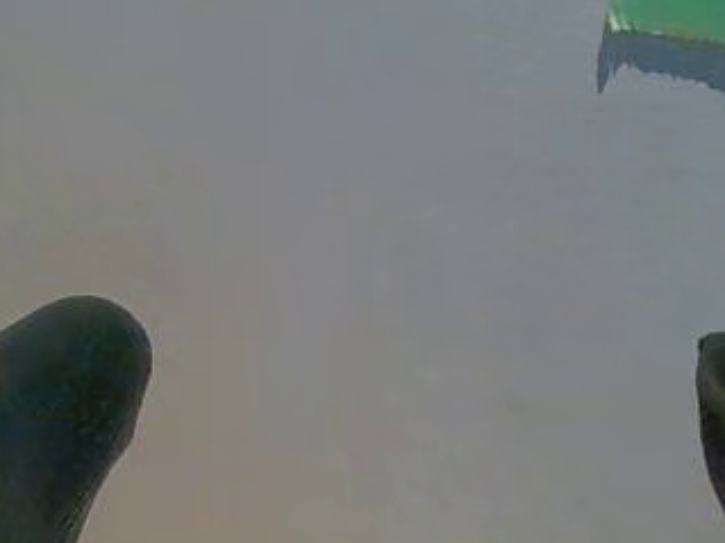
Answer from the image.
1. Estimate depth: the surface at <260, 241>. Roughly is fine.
38 centimetres
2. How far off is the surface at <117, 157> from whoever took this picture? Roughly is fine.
37 centimetres
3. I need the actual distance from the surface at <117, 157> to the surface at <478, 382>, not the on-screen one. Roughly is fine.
18 centimetres
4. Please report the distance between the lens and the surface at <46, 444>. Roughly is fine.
8 centimetres
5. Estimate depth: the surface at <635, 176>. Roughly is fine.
31 centimetres
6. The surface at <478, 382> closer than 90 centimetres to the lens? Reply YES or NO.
YES
